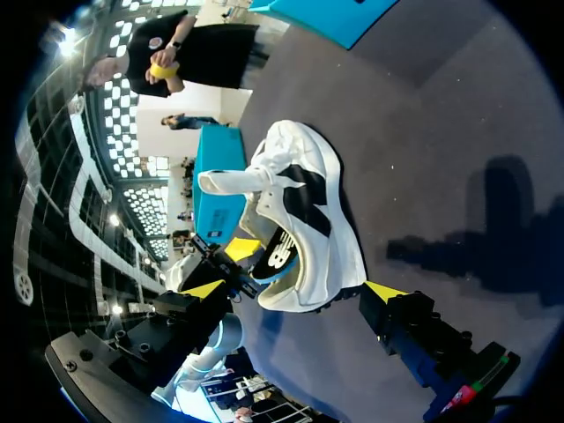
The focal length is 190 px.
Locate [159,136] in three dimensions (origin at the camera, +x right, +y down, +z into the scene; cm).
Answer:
(-406.7, -243.5, 413.7)

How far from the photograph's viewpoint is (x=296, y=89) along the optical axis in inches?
12.29

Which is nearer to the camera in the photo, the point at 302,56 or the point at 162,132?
the point at 302,56

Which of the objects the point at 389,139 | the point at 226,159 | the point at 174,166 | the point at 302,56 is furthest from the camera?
the point at 174,166

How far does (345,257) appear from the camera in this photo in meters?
0.209

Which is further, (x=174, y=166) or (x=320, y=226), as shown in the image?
(x=174, y=166)

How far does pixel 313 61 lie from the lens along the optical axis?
0.263 m

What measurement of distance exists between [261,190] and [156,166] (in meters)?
7.073

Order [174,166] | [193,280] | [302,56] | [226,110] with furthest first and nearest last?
[174,166] → [226,110] → [302,56] → [193,280]

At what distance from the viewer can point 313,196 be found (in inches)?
8.45

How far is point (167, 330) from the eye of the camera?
0.165ft

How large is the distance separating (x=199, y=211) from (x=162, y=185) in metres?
7.155

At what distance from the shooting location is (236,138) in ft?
1.890

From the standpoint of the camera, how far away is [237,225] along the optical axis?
635 mm

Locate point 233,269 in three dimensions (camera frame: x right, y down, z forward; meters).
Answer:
(-0.088, 0.077, 0.253)

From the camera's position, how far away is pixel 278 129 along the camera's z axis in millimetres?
266

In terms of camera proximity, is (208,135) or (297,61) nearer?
(297,61)

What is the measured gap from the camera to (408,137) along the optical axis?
15.6 cm

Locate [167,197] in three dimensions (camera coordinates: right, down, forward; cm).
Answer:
(-478.9, -70.9, 583.1)

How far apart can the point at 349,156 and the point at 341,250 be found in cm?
12.1

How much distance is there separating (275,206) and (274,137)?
0.132 meters

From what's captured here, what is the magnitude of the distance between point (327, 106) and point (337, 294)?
270mm

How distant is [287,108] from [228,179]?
9.80 inches
